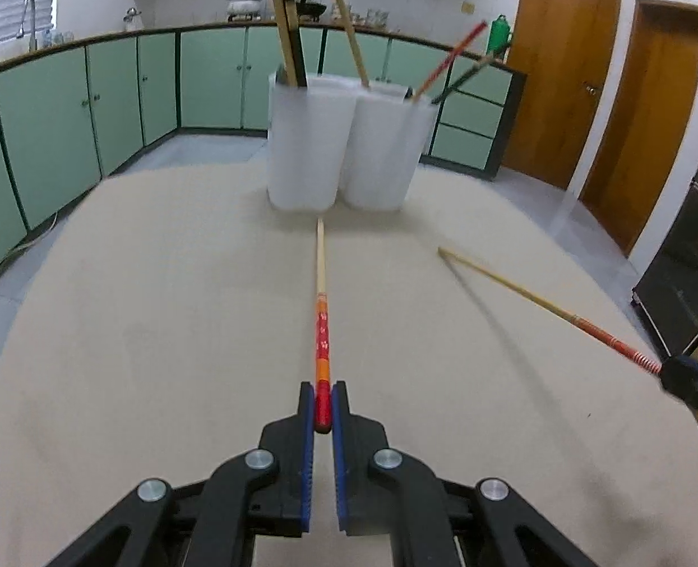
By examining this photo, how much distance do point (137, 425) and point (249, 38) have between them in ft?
7.295

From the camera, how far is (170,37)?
1.540 metres

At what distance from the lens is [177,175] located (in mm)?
367

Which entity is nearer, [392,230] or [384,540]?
[384,540]

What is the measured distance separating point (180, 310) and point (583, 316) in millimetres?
354

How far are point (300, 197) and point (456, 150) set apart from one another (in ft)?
6.547

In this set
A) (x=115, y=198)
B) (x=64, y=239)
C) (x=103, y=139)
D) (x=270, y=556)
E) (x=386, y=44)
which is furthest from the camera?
(x=386, y=44)

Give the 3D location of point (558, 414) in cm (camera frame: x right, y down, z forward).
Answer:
(14.7, 8.6, 19.3)

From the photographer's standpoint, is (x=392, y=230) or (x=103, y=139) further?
(x=103, y=139)

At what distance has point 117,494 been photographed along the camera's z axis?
0.113 meters

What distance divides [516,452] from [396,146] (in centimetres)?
26.8

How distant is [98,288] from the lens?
213 mm

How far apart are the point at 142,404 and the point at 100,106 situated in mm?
1718

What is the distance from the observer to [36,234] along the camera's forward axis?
3.241 ft

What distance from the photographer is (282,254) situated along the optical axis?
0.272 metres

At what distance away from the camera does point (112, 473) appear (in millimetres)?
121

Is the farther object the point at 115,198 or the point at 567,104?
the point at 567,104

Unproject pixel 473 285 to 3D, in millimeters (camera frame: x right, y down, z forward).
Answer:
(108, 1, 284)

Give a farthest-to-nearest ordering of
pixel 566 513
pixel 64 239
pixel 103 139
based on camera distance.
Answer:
pixel 103 139 → pixel 64 239 → pixel 566 513

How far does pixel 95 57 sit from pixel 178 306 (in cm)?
165.7

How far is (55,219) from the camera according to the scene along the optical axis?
3.559 ft

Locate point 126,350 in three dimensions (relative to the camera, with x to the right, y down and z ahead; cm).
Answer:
(-13.7, 4.0, 17.8)

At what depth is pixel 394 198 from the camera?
0.351 metres
